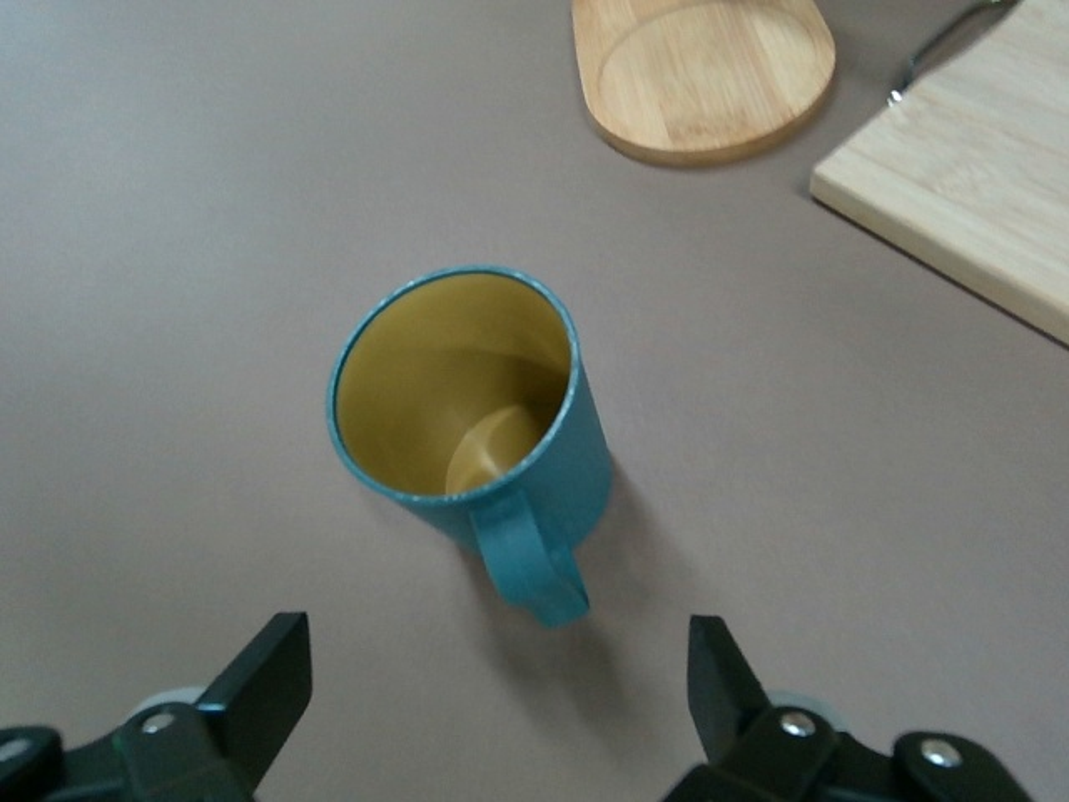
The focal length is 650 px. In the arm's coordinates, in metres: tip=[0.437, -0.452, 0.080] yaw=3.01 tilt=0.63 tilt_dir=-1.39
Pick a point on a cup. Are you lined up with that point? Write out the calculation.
Cup: pixel (461, 413)
Where the gripper would land if it went straight down: (567, 688)
Error right in the picture ≈ -0.037 m
Error up in the picture ≈ 0.108 m
Picture right, in the arm's axes = (cos(yaw), sin(yaw)) = (cos(3.01), sin(3.01)) = (-0.991, 0.131)
Picture up, in the arm's axes = (-sin(yaw), cos(yaw)) = (-0.131, -0.991)
Move = error right × picture right + error up × picture up = -0.037 × (-0.991, 0.131) + 0.108 × (-0.131, -0.991) = (0.023, -0.112) m
Target = tip + move = (0.437, -0.452) + (0.023, -0.112) = (0.460, -0.564) m
Length of the move = √(0.023² + (-0.112)²) = 0.114 m
Lined up (within 0.02 m)? 0.114 ≥ 0.02, so no
